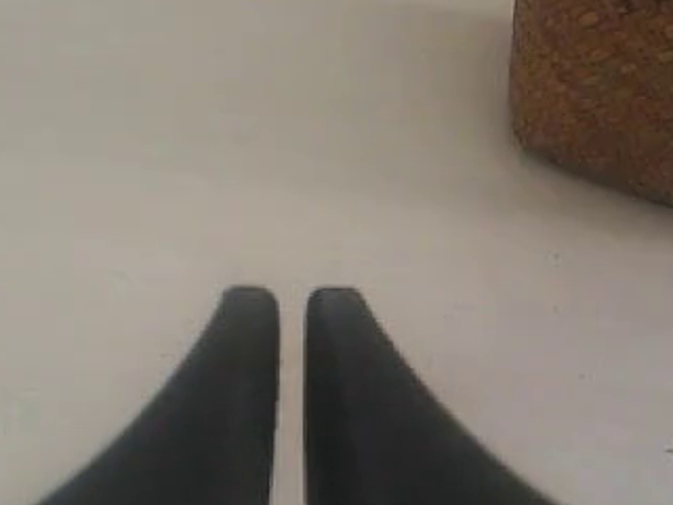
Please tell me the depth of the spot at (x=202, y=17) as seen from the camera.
Approx. 0.562 m.
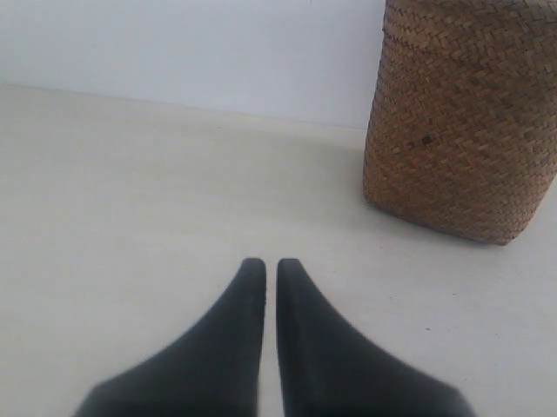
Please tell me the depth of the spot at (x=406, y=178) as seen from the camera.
Approx. 0.440 m.
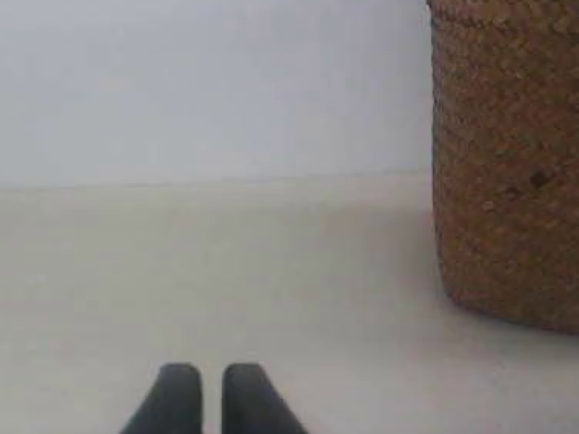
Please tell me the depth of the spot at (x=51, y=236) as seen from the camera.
Approx. 0.597 m.
